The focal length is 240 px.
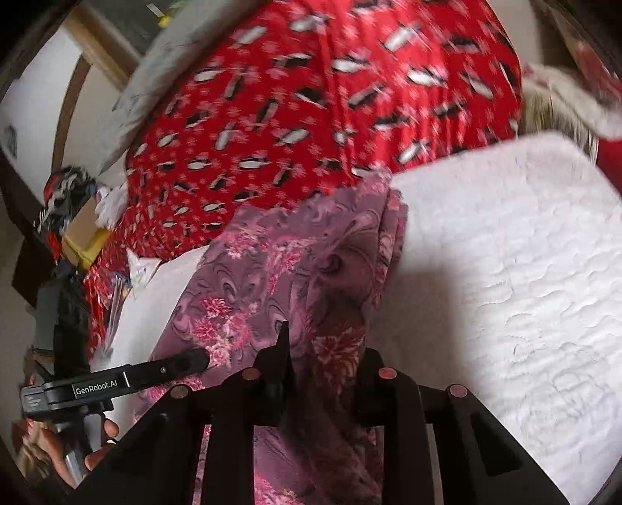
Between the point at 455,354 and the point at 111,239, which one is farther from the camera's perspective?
the point at 111,239

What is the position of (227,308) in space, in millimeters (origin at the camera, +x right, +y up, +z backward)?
(-73, -37, -189)

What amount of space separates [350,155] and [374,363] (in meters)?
0.29

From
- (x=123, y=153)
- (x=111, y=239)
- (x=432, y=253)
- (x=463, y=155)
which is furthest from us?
(x=111, y=239)

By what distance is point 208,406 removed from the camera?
0.07 metres

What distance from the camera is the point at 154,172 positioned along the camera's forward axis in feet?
1.21

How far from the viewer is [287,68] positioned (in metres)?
0.22

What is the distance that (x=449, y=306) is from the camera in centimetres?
13.6

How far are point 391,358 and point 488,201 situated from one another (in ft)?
0.53

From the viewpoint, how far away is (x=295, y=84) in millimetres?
236

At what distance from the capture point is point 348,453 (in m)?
0.07

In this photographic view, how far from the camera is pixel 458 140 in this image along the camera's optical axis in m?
0.25

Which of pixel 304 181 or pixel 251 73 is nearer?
pixel 251 73

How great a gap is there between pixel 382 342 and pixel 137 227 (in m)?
0.67

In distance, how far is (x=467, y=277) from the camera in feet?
0.46

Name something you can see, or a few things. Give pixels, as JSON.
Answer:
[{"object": "cardboard box", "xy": [82, 233]}]

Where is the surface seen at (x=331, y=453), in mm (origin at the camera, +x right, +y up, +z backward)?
(7, -75, -72)

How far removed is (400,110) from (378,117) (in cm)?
3.1
